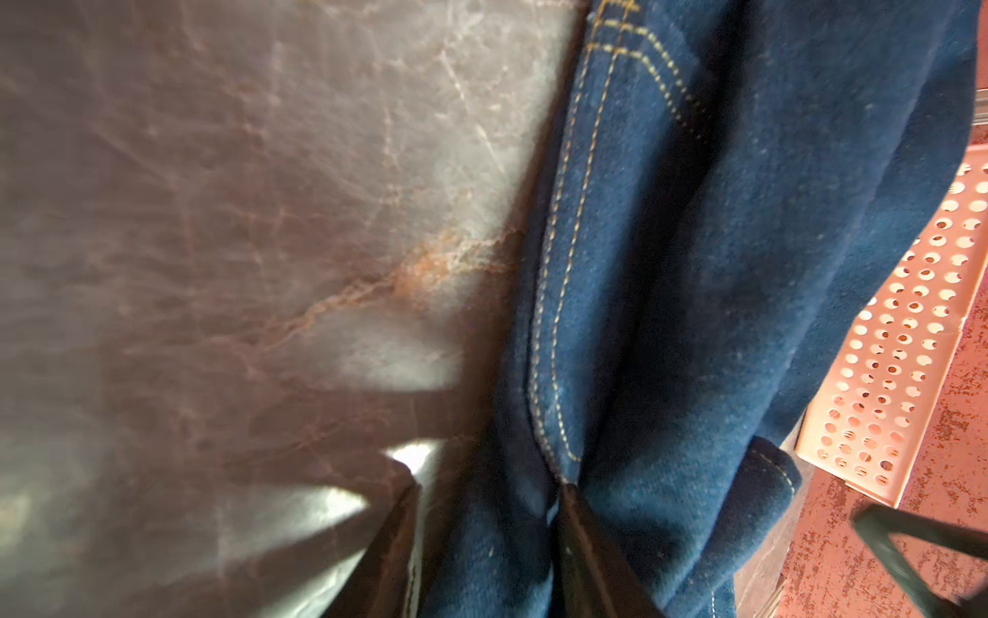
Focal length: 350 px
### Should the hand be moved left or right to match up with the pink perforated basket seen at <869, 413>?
For the pink perforated basket seen at <869, 413>, it's right.

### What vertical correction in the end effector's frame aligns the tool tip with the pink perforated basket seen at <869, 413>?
In the end effector's frame, the vertical correction needed to align with the pink perforated basket seen at <869, 413> is 15.2 centimeters down.

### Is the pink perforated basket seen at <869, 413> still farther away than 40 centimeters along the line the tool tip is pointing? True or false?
false

